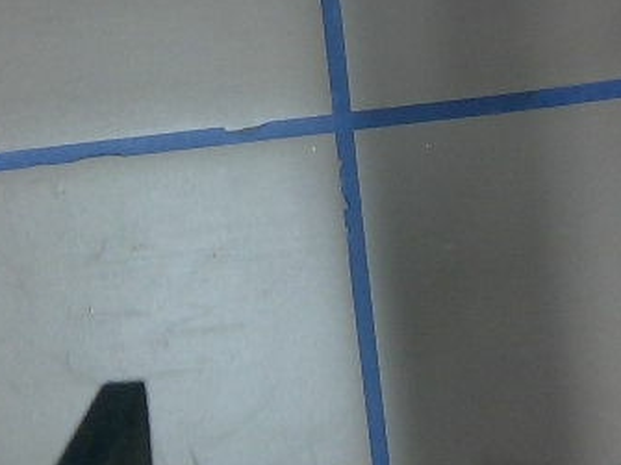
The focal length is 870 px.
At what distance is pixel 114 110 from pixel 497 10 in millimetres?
210

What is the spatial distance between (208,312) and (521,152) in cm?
19.2

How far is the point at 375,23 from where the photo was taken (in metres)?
0.448

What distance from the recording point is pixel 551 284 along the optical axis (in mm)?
472

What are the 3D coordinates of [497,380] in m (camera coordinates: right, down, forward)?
(0.105, 0.083, 0.485)

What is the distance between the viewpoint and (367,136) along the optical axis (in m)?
0.461

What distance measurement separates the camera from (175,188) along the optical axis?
1.549 feet

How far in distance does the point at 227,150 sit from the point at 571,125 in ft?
0.605

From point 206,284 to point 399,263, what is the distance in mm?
107

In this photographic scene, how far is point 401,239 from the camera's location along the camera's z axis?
0.472 m

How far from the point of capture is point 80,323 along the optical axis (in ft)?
1.611

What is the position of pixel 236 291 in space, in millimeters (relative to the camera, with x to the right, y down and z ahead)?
(-41, 32, 483)

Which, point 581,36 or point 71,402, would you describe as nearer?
point 581,36

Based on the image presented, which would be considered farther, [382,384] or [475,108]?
[382,384]

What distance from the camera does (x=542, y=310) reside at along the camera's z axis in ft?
1.560

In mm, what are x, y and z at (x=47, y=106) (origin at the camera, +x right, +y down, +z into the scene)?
(-140, -68, 467)

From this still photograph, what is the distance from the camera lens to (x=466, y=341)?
48.2 cm

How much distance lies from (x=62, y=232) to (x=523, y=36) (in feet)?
0.885

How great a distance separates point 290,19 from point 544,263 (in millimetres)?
190

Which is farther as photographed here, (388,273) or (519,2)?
(388,273)

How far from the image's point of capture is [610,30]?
0.442 meters
